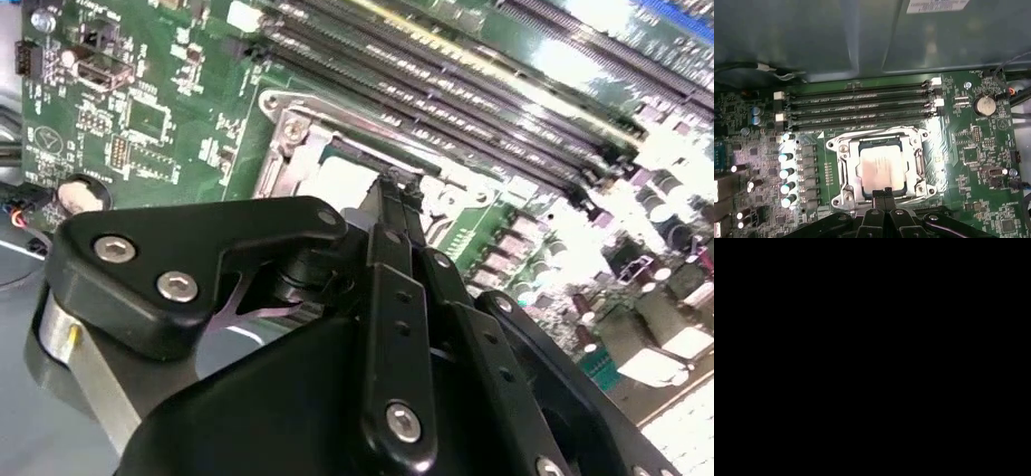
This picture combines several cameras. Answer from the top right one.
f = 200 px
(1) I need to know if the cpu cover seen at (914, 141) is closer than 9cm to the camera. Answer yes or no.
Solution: No
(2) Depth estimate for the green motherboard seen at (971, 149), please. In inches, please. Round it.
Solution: Depth: 8in.
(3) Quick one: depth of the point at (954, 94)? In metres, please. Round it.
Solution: 0.20m.
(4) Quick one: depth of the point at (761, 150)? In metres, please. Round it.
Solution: 0.19m from the camera.
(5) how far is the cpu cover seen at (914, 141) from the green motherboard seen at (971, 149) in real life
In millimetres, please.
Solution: I get 62mm.
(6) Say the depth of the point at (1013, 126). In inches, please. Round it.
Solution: 9in, roughly.
